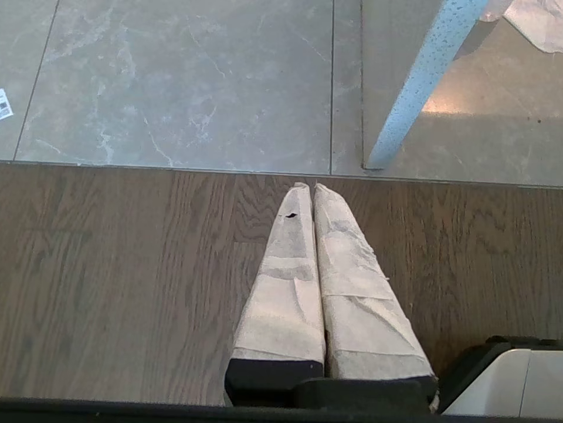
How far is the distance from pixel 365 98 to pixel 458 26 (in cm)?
36.6

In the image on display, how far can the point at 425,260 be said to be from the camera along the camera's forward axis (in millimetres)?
700

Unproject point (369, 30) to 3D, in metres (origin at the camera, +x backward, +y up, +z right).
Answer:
(-0.763, 0.358, 0.175)

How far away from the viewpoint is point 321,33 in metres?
0.848

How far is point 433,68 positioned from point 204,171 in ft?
1.476

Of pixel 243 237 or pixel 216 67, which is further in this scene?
pixel 216 67

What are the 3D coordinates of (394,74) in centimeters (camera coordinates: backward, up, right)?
(-53.9, 19.2, 15.9)

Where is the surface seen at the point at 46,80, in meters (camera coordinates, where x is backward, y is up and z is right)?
(-0.811, 0.282, -0.507)

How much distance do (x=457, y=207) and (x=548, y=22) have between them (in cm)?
49.5

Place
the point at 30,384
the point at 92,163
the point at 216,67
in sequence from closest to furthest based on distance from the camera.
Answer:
1. the point at 30,384
2. the point at 92,163
3. the point at 216,67

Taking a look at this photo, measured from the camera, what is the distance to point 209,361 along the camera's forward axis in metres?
0.653

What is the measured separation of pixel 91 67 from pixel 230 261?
0.527 metres

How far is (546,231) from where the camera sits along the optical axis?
71.4cm

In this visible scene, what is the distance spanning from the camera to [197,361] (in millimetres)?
652

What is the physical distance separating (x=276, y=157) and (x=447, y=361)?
48.0 centimetres

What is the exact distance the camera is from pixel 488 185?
0.739 m

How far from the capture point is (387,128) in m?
0.593

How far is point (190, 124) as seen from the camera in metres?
0.780

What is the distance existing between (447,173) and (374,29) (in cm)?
30.5

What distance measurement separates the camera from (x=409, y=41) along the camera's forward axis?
476mm

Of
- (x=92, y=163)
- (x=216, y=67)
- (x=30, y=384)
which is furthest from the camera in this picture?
(x=216, y=67)

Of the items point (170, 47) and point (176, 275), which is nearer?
point (176, 275)

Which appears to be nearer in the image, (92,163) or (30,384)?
(30,384)
